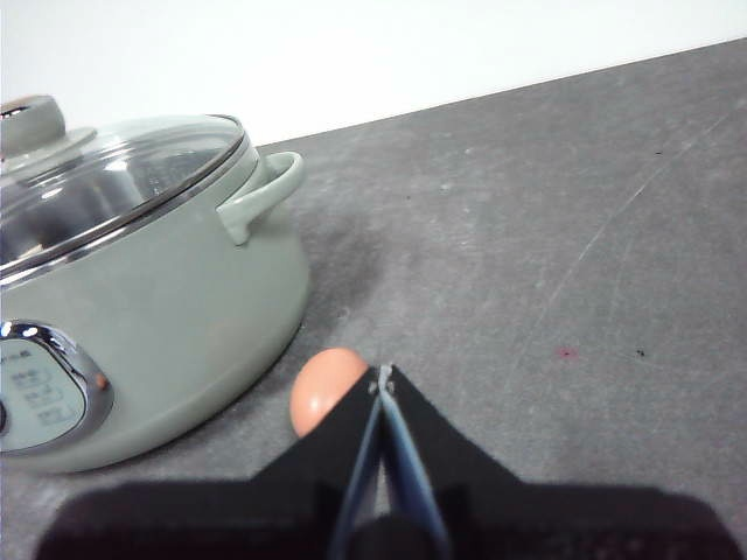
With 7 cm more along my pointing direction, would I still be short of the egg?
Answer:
yes
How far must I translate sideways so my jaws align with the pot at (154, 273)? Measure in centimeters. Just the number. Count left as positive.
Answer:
+11.2
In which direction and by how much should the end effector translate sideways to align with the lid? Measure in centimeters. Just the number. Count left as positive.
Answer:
+18.9
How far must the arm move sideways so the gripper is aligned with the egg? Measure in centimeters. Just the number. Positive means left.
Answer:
+2.8
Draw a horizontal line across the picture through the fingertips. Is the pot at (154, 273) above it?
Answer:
yes
